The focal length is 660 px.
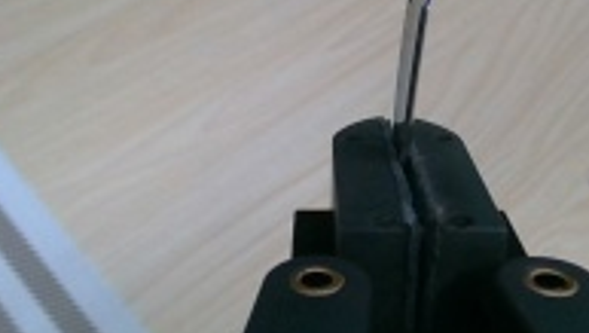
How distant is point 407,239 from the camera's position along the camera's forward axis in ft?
0.27

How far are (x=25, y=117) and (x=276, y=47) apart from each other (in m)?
0.14

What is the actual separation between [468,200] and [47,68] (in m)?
0.31

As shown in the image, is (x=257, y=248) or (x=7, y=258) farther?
(x=257, y=248)

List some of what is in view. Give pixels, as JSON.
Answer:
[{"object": "handle", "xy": [413, 44]}]

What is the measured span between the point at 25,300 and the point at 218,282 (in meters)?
0.08

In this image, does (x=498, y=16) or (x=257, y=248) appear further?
(x=498, y=16)

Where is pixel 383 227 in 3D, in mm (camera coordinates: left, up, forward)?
(-11, -7, 81)

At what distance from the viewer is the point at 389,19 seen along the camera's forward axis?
0.42 meters

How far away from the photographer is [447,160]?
94 millimetres

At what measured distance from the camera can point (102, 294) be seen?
29.1 cm

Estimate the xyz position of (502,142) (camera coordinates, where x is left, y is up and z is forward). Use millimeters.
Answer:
(-124, 15, 387)

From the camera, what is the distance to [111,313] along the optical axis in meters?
0.29

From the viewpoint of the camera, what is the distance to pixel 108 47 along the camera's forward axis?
36.4 cm

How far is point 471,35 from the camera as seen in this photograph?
1.422ft

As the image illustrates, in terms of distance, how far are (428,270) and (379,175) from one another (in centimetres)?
1.8

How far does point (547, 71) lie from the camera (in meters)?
0.43

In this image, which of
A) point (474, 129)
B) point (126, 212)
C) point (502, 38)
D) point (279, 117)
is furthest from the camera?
point (502, 38)
